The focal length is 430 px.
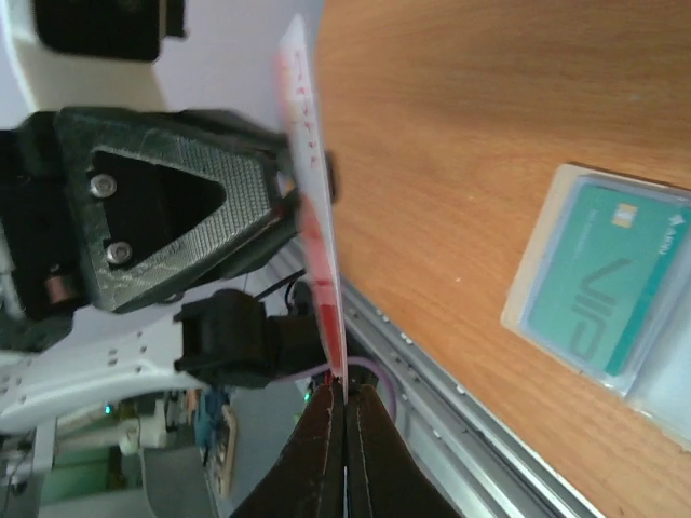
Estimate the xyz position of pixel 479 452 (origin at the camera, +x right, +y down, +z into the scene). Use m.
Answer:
(0.093, 0.134, 0.286)

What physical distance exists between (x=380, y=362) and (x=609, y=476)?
0.655 ft

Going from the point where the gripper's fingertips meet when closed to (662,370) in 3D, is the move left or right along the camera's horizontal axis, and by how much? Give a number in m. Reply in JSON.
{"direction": "right", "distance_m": 0.143}

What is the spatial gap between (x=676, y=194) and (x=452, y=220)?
0.15m

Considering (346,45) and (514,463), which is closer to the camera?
(514,463)

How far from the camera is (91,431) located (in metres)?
1.23

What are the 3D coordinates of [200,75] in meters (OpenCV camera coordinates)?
(-0.200, -0.255, 0.595)

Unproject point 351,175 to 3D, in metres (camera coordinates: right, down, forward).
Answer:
(0.010, -0.087, 0.460)

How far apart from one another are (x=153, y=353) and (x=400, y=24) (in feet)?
1.25

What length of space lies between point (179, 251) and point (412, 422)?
281mm

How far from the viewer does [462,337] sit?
1.000 feet

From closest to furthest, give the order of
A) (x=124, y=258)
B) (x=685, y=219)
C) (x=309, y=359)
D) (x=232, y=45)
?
(x=124, y=258) → (x=685, y=219) → (x=309, y=359) → (x=232, y=45)

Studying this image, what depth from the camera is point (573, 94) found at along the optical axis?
9.53 inches

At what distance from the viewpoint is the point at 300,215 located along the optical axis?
0.406 ft

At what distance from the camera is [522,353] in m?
0.26

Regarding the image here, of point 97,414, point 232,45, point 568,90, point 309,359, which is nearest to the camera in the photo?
point 568,90

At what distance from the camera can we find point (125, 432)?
124.7 centimetres

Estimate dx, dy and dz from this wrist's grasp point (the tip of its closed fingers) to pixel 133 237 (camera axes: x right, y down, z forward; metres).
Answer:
(-0.066, -0.039, 0.037)

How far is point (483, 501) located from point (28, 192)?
0.30 meters

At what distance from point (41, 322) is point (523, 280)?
0.24m

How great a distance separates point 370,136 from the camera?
17.01 inches

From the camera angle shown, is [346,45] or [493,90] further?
[346,45]

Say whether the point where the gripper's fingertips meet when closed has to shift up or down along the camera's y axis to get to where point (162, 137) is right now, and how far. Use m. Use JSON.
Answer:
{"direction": "up", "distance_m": 0.065}

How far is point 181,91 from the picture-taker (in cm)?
59.3

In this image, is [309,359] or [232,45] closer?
[309,359]

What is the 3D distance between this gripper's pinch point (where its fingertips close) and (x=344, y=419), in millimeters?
19

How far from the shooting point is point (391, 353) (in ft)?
1.25
